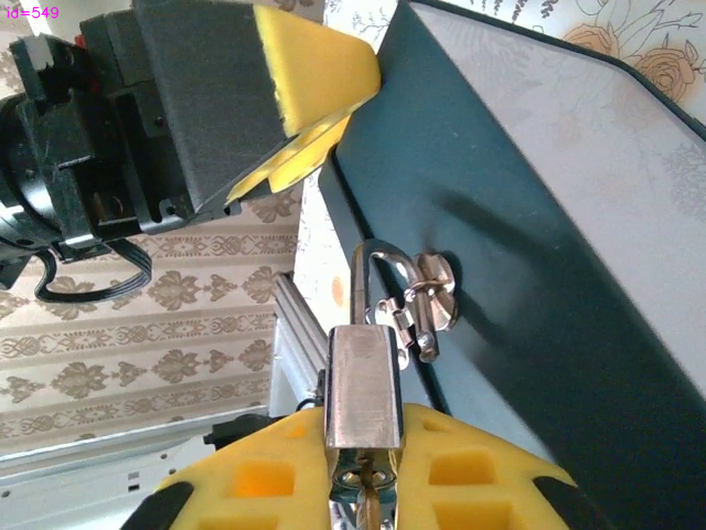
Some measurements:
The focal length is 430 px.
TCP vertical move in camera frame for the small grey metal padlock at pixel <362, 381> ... up
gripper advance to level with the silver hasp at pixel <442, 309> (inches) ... 1
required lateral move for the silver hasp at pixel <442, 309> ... right
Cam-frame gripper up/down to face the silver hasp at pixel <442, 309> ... up
